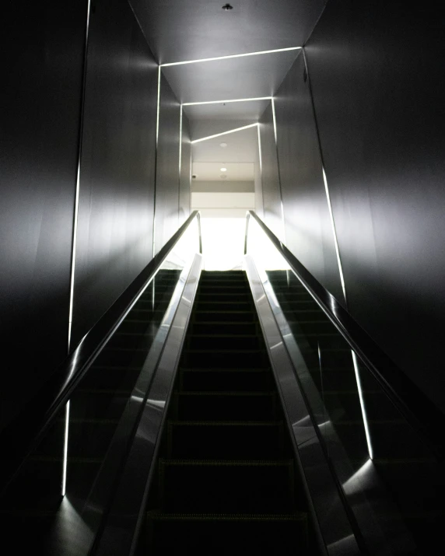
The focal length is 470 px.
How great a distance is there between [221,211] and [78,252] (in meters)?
10.4

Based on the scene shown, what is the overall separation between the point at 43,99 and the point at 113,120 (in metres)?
1.53

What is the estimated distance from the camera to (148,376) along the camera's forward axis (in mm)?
3410

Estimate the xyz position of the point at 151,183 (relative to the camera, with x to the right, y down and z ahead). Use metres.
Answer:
(-0.91, -1.21, 6.06)

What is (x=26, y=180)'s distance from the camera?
2.69 metres

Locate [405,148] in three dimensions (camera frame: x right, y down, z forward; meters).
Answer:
(1.23, -0.87, 3.17)

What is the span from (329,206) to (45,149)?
10.0ft

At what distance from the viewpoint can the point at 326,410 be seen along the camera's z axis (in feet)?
9.21

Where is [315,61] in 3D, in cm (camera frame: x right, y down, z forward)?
(110, -255, 560)

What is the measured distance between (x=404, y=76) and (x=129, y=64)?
10.2 ft

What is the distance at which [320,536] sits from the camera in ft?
7.31

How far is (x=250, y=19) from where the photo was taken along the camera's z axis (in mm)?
5512

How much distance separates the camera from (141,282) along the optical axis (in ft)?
10.9

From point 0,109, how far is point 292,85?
5222 mm

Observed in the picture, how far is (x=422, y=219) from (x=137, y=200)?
3.27m

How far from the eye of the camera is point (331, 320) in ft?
9.38

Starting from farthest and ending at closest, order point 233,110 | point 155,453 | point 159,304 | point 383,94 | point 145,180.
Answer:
point 233,110
point 145,180
point 159,304
point 383,94
point 155,453

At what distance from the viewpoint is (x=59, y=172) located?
317 centimetres

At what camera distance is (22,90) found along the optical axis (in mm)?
2686

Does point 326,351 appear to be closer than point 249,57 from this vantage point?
Yes

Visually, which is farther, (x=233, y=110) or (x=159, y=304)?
(x=233, y=110)

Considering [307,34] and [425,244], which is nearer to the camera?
[425,244]

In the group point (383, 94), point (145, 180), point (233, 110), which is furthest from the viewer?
point (233, 110)
